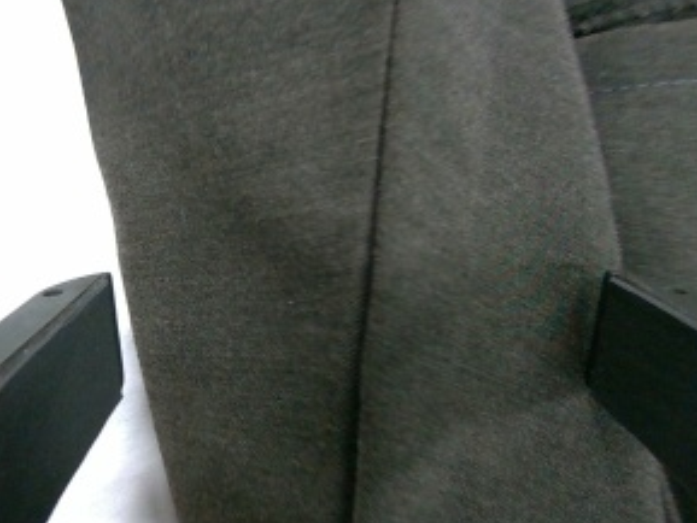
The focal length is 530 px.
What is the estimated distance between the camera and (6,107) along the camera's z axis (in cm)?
11.8

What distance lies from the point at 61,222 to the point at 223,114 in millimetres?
66

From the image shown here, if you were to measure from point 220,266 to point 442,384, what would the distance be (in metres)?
0.037

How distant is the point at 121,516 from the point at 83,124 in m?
0.091

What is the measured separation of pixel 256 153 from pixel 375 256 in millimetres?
22

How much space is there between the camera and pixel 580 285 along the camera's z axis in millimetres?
84

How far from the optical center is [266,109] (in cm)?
7.2

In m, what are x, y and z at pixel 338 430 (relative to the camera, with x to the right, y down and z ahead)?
(-0.002, 0.025, 0.079)

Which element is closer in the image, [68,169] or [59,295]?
[59,295]

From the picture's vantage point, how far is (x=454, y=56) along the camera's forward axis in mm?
75

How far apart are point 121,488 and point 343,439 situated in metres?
0.062

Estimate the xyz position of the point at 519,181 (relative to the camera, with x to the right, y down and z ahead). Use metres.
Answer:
(0.025, -0.012, 0.079)

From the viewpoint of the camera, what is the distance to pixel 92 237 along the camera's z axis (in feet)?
0.390

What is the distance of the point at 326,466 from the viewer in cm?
8.0

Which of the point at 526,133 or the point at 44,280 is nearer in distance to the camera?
the point at 526,133

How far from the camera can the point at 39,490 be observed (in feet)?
0.207

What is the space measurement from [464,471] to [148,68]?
3.04 inches

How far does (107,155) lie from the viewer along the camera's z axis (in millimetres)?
84

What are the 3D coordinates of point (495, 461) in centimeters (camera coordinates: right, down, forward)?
(2.2, 3.0, 8.1)

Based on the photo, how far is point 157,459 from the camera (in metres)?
0.114
